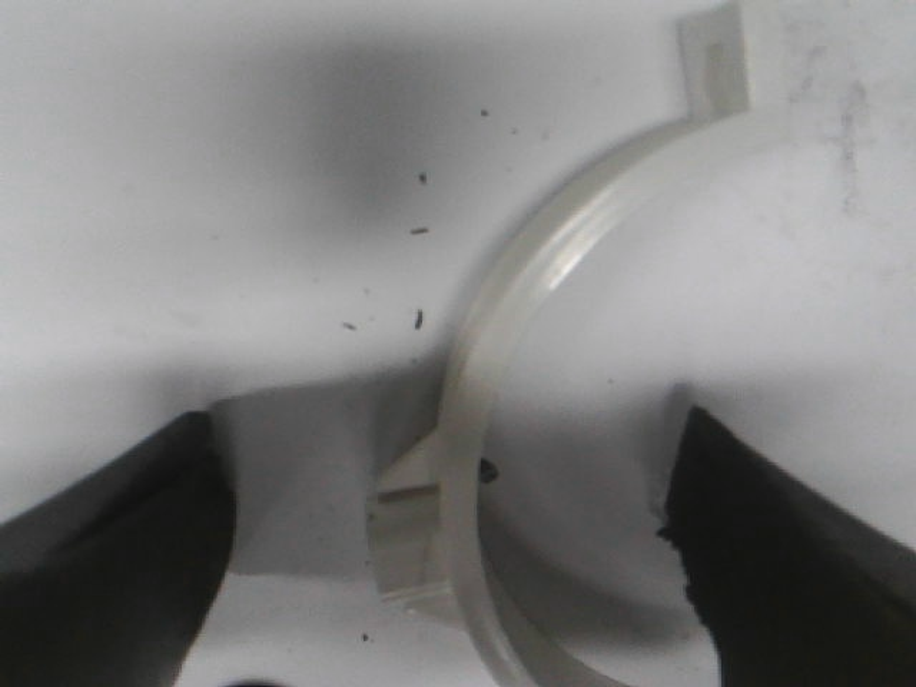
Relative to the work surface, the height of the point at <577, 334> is 0 millimeters.
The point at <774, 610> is 39 millimeters above the work surface.
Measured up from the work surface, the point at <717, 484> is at 22 millimeters.
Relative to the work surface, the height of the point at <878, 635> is 59 millimeters.
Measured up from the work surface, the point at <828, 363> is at 0 millimeters.
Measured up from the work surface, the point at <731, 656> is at 30 millimeters.
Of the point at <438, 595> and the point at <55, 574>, the point at <438, 595> is lower.
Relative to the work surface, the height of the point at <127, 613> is 35 millimeters.
